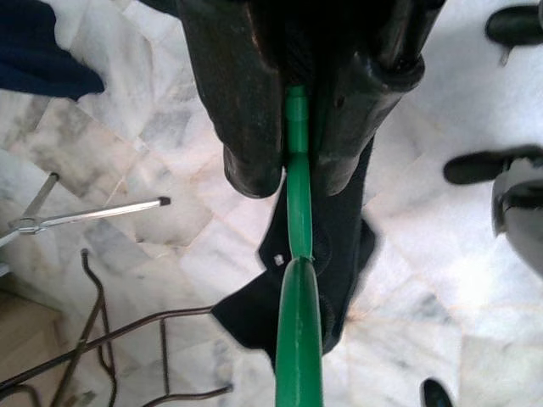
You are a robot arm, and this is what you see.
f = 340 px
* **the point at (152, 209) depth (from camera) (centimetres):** 102.9
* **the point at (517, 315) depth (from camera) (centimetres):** 80.5
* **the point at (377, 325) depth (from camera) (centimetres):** 93.5
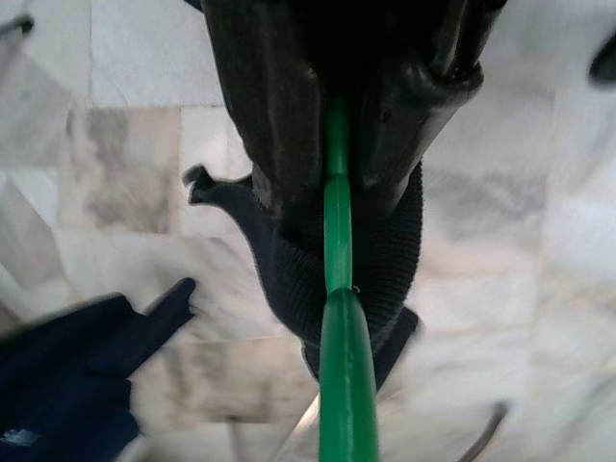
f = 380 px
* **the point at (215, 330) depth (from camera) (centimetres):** 101.9
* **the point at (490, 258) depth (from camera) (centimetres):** 79.3
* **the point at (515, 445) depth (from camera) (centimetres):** 95.8
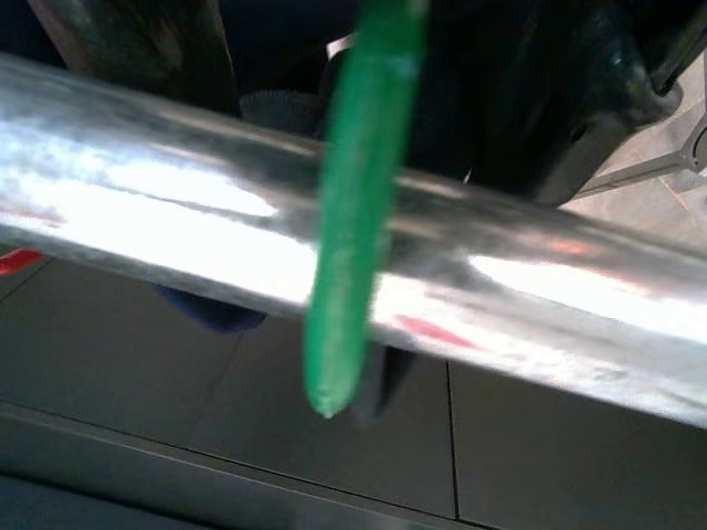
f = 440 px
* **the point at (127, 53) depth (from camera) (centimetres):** 6.9
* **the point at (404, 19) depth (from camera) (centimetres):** 6.1
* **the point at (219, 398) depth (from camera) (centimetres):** 60.5
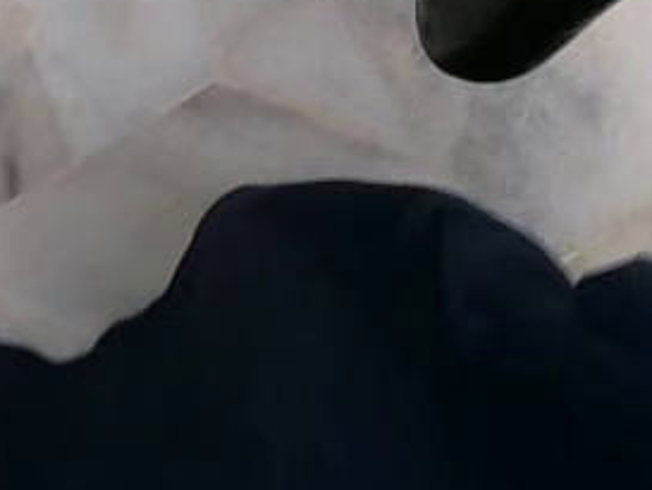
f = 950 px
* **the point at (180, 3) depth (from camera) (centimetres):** 60.1
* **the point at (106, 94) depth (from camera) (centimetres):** 61.4
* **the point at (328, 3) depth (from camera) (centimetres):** 62.0
